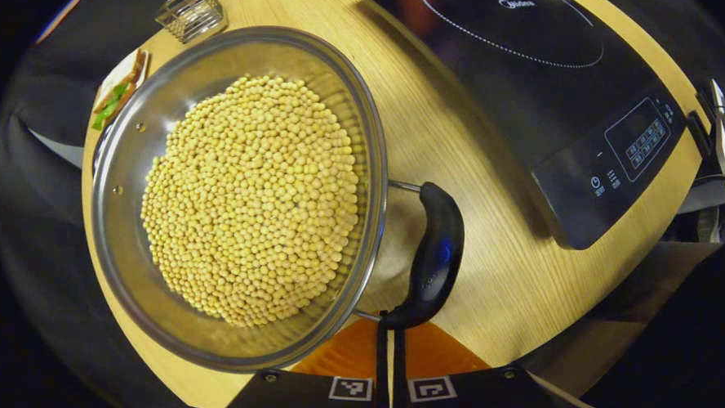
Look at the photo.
The photo places the black induction cooktop located at 535,71 at a depth of 12.9 cm.
The photo places the wooden table located at 478,275 at a depth of 16.3 cm.
distance from the wooden table located at 478,275 to the black induction cooktop located at 535,71 is roughly 16.8 cm
